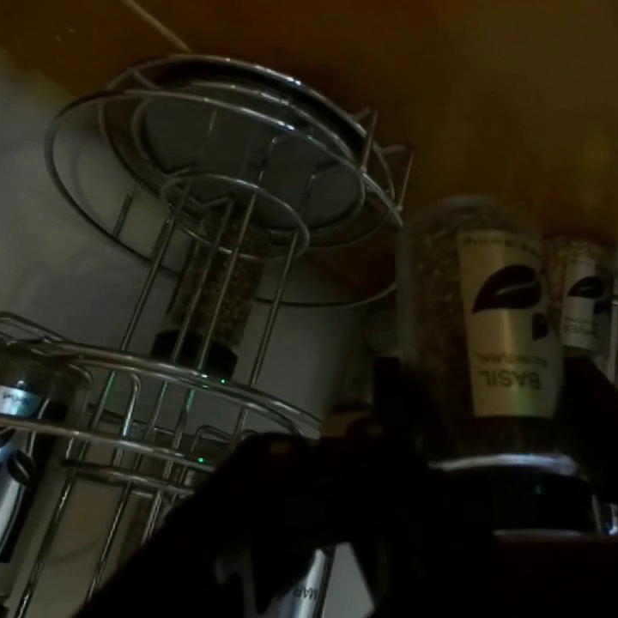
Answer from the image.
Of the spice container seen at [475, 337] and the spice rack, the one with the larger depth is the spice rack.
